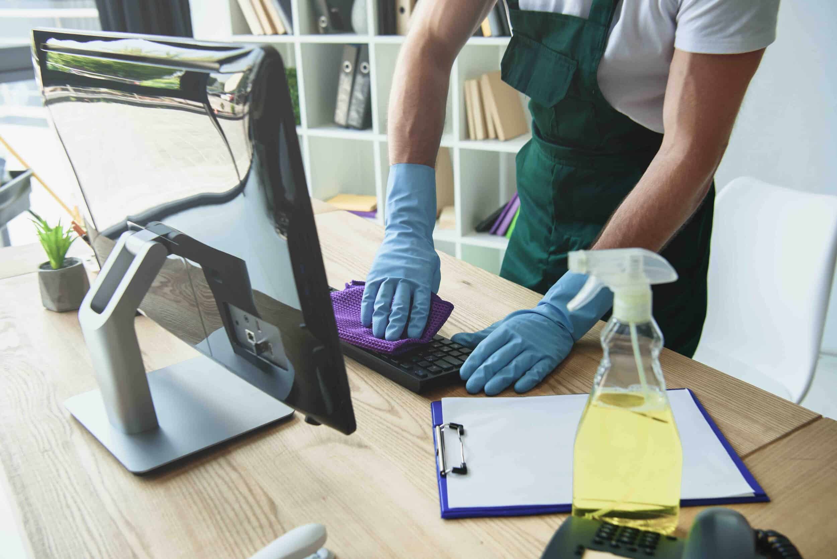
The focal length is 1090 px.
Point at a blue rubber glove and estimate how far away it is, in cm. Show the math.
Pixel: (404, 257)
Edges: (391, 341), (416, 165)
Size in the image = √((416 - 391)² + (341 - 165)²) = 178 px
Real size ≈ 24.3 cm
Depth = focal length × real size / size in the image = 1090 × 24.3 / 178 = 148.8 cm
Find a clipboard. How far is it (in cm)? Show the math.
Pixel: (465, 469)
Edges: (438, 461), (749, 471)
Size in the image = √((749 - 438)² + (471 - 461)²) = 311 px
Real size ≈ 31.2 cm
Depth = focal length × real size / size in the image = 1090 × 31.2 / 311 = 109.4 cm
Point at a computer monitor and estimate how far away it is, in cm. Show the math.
Pixel: (193, 240)
Edges: (143, 36), (237, 431)
Size in the image = √((237 - 143)² + (431 - 36)²) = 406 px
Real size ≈ 39.4 cm
Depth = focal length × real size / size in the image = 1090 × 39.4 / 406 = 105.8 cm
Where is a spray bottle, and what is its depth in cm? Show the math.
Pixel: (627, 402)
Edges: (622, 249), (634, 527)
Size in the image = √((634 - 622)² + (527 - 249)²) = 278 px
Real size ≈ 23.5 cm
Depth = focal length × real size / size in the image = 1090 × 23.5 / 278 = 92.1 cm
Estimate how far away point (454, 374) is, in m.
1.27
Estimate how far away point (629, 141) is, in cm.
165.2
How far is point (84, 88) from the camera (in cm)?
111.7
